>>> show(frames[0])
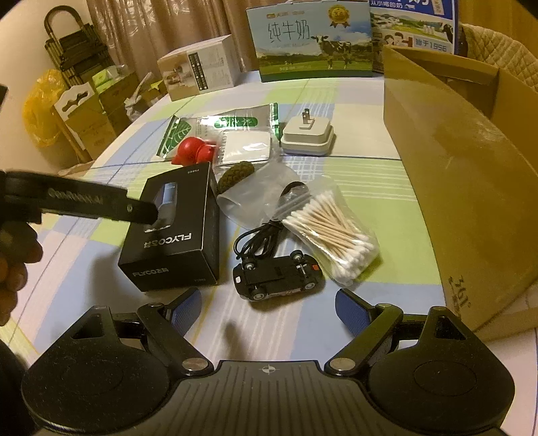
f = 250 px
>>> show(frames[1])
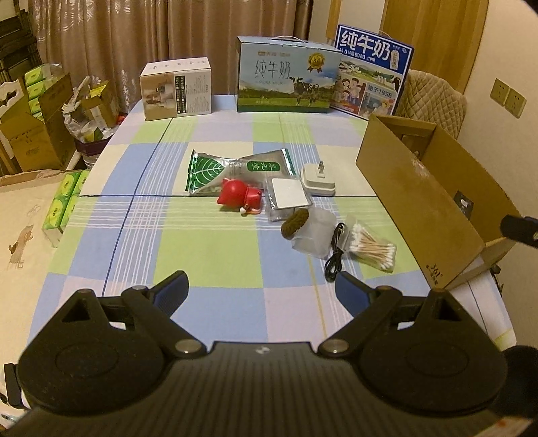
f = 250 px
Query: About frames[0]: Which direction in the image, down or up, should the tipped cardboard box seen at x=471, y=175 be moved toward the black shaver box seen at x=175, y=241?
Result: down
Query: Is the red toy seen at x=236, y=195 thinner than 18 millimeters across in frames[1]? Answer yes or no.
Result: no
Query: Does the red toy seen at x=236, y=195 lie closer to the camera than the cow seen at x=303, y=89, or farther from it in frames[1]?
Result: closer
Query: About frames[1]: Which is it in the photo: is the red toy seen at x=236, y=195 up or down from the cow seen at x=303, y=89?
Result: down
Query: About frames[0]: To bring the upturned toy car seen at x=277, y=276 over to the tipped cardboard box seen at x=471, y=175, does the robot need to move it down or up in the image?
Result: up
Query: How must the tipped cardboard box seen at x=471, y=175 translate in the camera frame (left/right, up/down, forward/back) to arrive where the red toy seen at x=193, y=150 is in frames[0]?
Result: 223 millimeters left, 72 millimeters up, 198 millimeters forward
